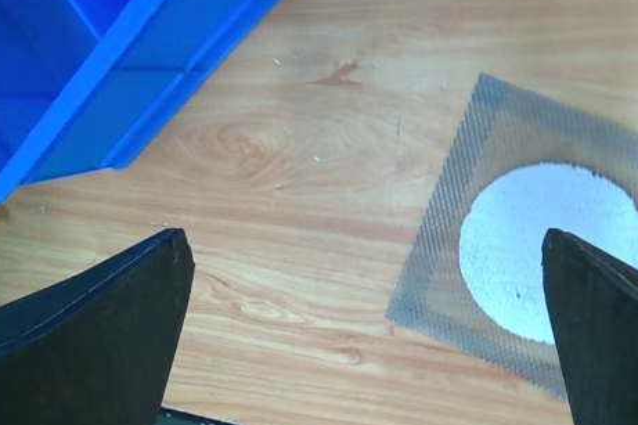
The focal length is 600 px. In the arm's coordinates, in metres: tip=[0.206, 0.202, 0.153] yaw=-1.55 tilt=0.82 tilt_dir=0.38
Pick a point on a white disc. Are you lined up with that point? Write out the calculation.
White disc: at (545, 197)
Going straight down, the gripper lands at: (464, 179)
Offset right in the image ~ 0.037 m
Offset up in the image ~ -0.007 m
Image right, in the arm's axes = (cos(yaw), sin(yaw)) = (cos(-1.55), sin(-1.55)) = (0.021, -1.000)
Image up, in the arm's axes = (-sin(yaw), cos(yaw)) = (1.000, 0.021)
Move = offset right * image right + offset up * image up = 0.037 * (0.021, -1.000) + (-0.007) * (1.000, 0.021) = (-0.006, -0.037) m
Target = tip + move = (0.206, 0.202) + (-0.006, -0.037) = (0.200, 0.165) m
Length of the move = sqrt((-0.006)**2 + (-0.037)**2) = 0.037 m
Lined up (within 0.02 m)? 0.037 >= 0.02, so no
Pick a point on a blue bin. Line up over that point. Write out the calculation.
Blue bin: at (51, 58)
Going straight down, the gripper lands at: (464, 179)
Offset right in the image ~ -0.246 m
Offset up in the image ~ 0.064 m
Image right, in the arm's axes = (cos(yaw), sin(yaw)) = (cos(-1.55), sin(-1.55)) = (0.021, -1.000)
Image up, in the arm's axes = (-sin(yaw), cos(yaw)) = (1.000, 0.021)
Move = offset right * image right + offset up * image up = -0.246 * (0.021, -1.000) + 0.064 * (1.000, 0.021) = (0.059, 0.247) m
Target = tip + move = (0.206, 0.202) + (0.059, 0.247) = (0.265, 0.449) m
Length of the move = sqrt(0.059**2 + 0.247**2) = 0.254 m
Already lined up (within 0.02 m)? 0.254 >= 0.02, so no
